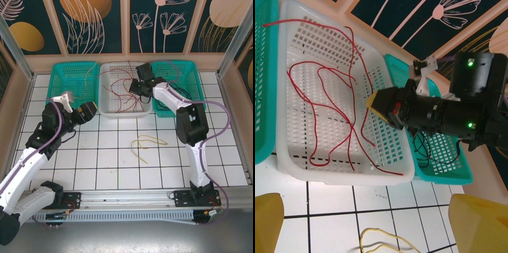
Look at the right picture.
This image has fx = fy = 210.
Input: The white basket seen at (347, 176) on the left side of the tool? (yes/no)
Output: yes
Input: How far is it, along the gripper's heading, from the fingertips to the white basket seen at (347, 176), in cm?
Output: 16.0
